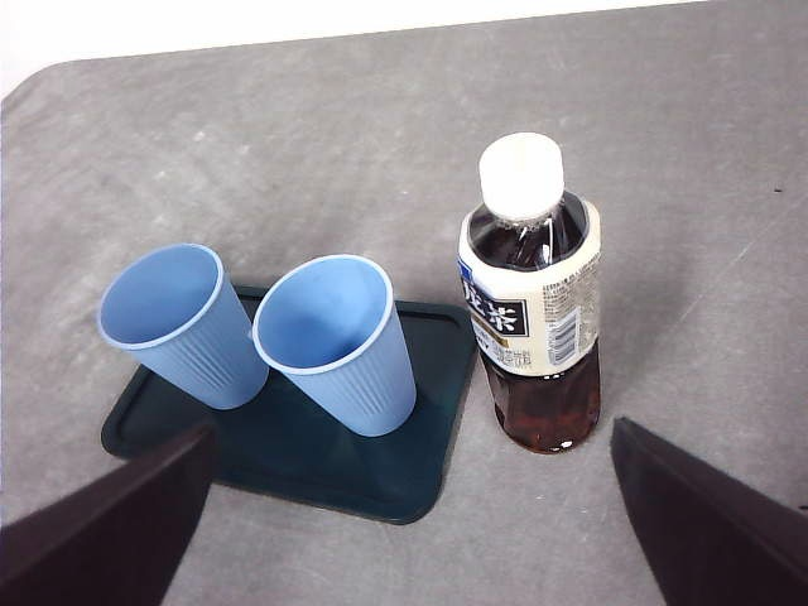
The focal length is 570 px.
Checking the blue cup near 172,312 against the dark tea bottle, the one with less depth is the dark tea bottle.
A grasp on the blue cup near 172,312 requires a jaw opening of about 0.108 m.
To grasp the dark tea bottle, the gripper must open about 0.057 m.
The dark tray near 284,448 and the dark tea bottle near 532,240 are 0.250 m apart.
